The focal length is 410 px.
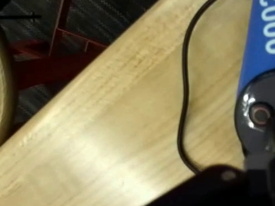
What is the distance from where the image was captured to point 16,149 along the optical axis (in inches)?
10.61

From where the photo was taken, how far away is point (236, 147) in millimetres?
221

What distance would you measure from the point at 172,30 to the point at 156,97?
38 mm

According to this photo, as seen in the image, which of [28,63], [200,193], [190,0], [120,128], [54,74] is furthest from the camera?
[54,74]

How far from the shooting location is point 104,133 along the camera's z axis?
247 mm

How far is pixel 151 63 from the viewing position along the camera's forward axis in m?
0.228

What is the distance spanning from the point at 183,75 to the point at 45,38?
3.675 feet

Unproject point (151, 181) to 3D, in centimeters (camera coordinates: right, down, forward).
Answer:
(0.9, 4.6, 24.3)

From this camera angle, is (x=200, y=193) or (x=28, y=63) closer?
(x=200, y=193)

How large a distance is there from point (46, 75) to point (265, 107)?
632mm

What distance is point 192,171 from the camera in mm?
234

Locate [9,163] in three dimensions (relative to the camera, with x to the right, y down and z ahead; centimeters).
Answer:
(-7.8, 3.8, 27.3)

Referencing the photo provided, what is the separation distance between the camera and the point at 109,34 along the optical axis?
1.252m

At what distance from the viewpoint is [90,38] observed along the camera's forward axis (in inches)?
48.58

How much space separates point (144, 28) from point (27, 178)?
12.2cm

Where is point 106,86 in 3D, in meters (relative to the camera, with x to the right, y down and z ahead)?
(-0.017, -0.009, 0.240)

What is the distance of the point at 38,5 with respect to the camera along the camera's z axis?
1.275 m

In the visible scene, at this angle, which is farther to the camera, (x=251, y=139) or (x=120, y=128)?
(x=120, y=128)

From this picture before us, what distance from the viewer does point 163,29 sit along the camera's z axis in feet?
0.726

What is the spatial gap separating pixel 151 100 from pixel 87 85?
39mm

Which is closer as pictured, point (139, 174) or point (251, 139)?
point (251, 139)

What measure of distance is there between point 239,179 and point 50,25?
122.1cm

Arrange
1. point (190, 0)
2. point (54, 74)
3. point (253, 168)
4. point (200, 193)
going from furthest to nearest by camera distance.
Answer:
point (54, 74)
point (190, 0)
point (253, 168)
point (200, 193)
